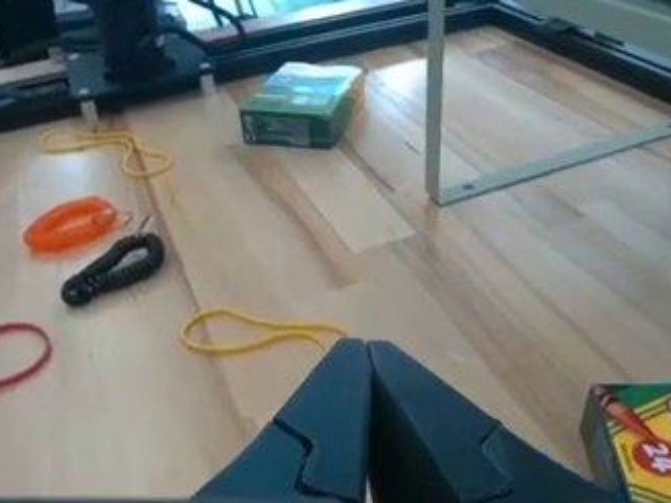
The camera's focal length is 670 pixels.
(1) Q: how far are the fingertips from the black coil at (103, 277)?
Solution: roughly 29.5 centimeters
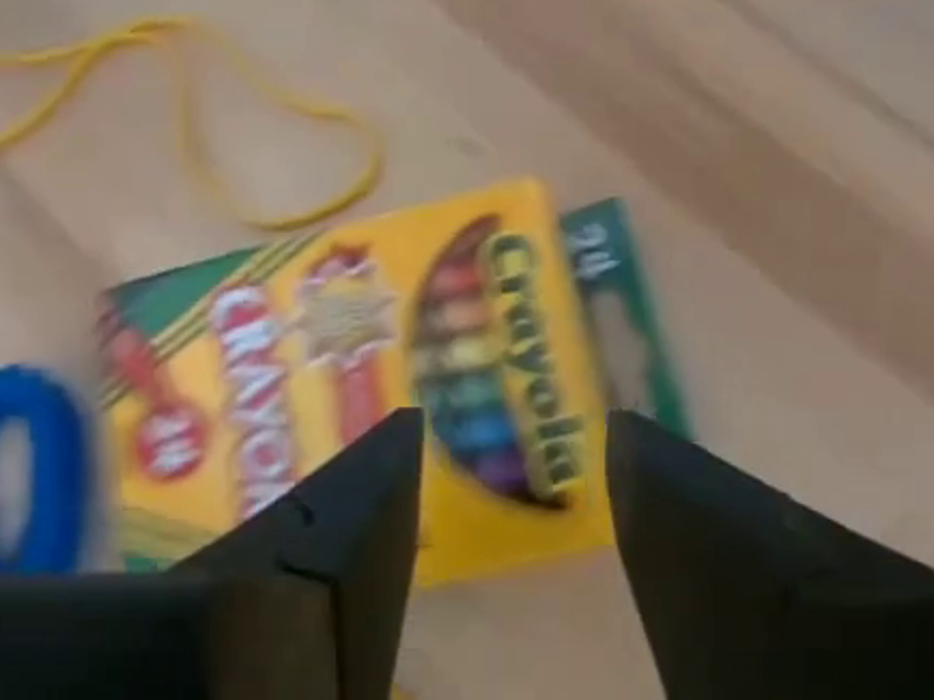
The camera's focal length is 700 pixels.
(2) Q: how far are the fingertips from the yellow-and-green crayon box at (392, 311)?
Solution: roughly 3.7 centimeters
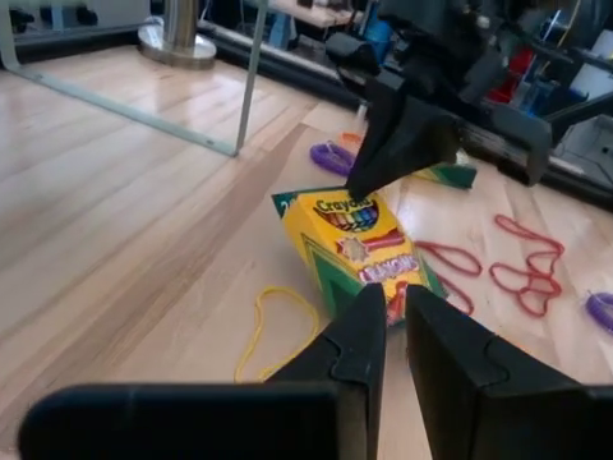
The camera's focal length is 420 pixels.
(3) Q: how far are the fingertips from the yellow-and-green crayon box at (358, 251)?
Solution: roughly 14.4 centimeters
